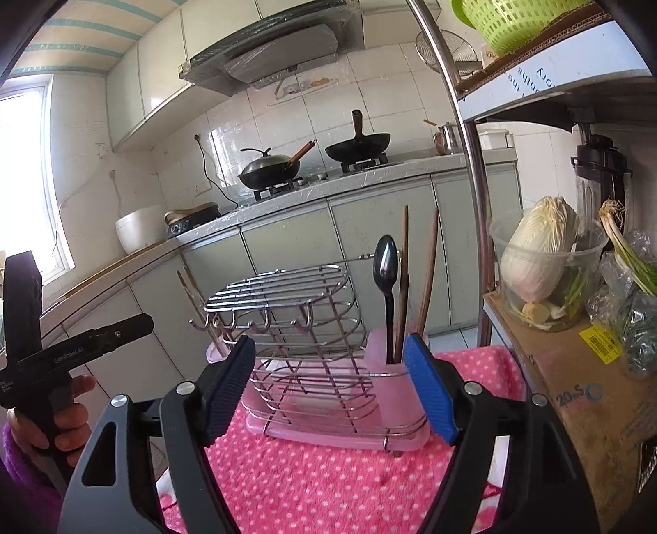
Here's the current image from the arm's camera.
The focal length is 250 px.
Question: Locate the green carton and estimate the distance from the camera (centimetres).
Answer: There isn't a green carton in this view.

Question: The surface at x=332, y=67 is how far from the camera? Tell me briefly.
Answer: Maybe 114.2 centimetres.

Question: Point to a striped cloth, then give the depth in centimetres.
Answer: The camera can't see the striped cloth from here.

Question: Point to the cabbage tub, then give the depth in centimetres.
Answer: x=542, y=267, 28.0 centimetres

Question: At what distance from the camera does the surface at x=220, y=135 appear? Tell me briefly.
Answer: Around 139.3 centimetres.

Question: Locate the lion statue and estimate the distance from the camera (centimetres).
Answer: I can't spot any lion statue.

